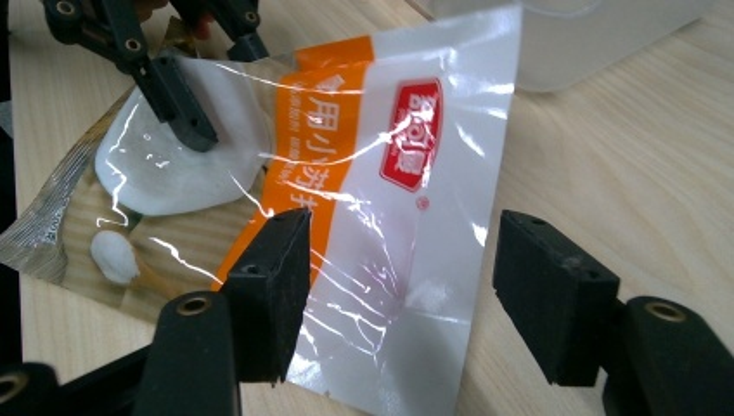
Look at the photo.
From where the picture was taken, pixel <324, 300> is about 5.8 inches away.
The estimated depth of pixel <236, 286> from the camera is 2.7 inches.
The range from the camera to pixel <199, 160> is 6.7 inches.
